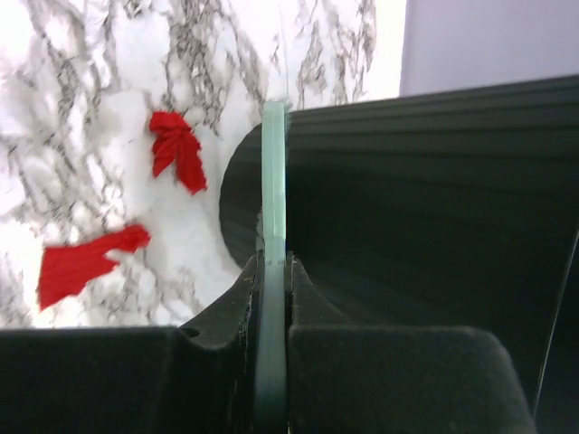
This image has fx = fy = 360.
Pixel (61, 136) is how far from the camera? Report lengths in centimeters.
Maybe 23.0 centimeters.
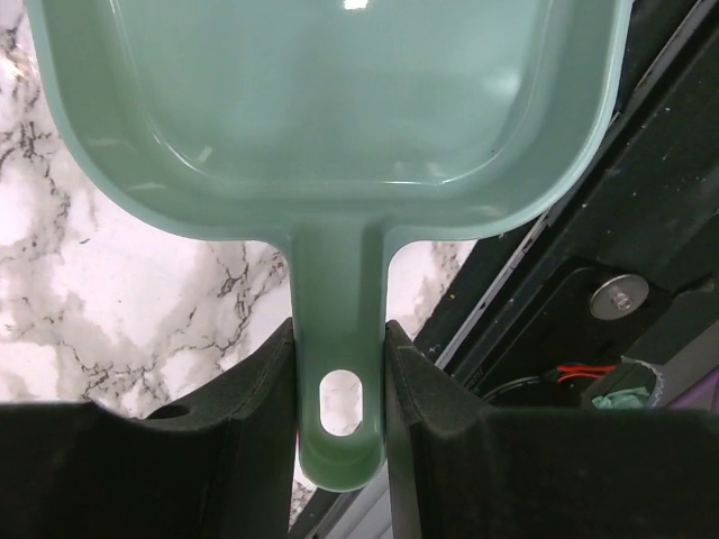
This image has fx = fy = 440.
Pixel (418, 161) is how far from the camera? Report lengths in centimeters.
Maybe 13.2 centimeters.
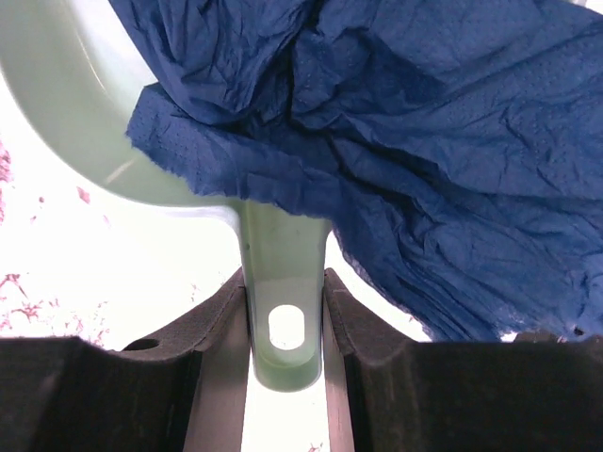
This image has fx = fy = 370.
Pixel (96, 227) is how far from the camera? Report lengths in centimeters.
Maybe 27.7 centimeters.
